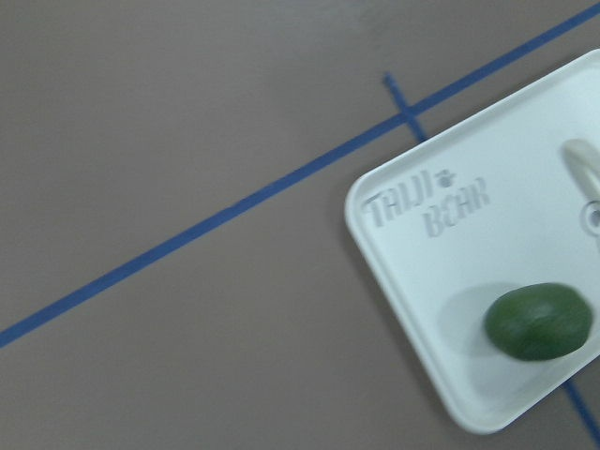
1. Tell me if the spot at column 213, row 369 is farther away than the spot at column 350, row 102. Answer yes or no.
no
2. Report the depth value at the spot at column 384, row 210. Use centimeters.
35.7
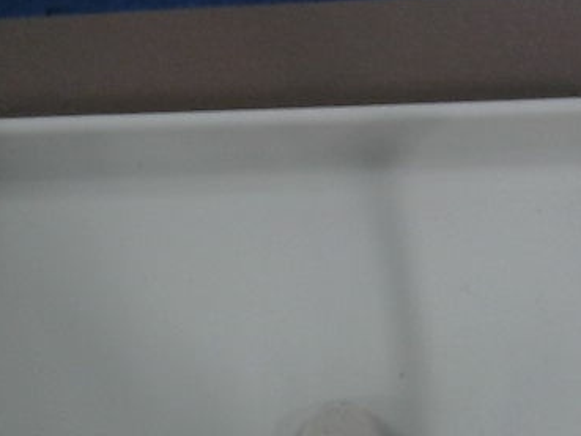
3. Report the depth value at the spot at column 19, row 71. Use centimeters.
16.6
